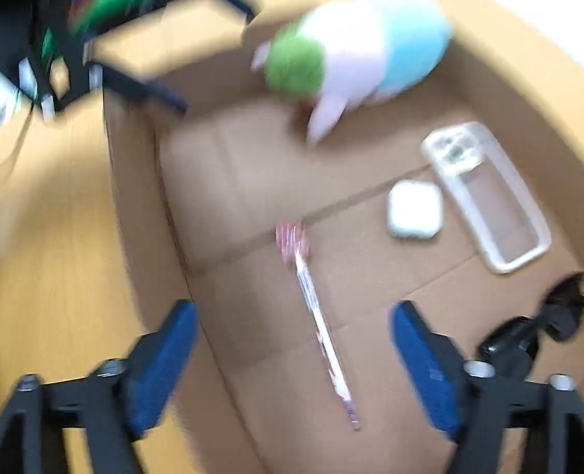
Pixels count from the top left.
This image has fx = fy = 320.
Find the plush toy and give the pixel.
x=360, y=49
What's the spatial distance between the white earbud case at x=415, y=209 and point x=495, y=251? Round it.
roughly 9 cm
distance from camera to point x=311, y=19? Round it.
roughly 26 cm
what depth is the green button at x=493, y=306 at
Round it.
not found
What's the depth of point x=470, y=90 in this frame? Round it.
roughly 29 cm
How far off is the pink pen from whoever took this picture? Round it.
roughly 24 cm
